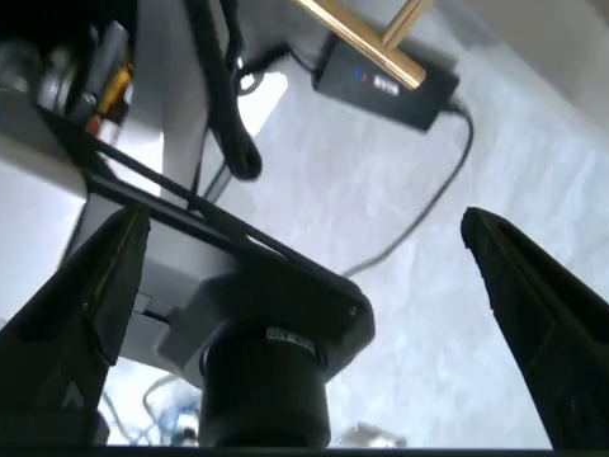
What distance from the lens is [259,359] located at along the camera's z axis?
0.825 ft

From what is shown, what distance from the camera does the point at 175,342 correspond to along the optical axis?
27.6cm

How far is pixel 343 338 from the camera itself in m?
0.293

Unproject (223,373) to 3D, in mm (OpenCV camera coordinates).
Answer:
(-50, 90, 251)

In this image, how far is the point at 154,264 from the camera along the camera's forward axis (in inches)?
9.76

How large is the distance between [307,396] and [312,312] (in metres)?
0.056

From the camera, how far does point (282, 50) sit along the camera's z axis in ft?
1.970

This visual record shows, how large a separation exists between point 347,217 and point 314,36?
0.377m

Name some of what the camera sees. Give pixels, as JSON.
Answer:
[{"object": "grey floor", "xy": [534, 140]}]

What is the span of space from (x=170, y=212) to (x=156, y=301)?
62 millimetres

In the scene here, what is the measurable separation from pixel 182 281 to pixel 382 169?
58.1cm

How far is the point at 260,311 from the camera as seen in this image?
0.885 feet

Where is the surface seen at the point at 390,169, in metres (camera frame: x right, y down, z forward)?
(0.157, -0.110, 0.778)

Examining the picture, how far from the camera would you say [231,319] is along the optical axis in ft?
0.868

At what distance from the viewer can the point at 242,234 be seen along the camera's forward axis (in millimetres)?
270
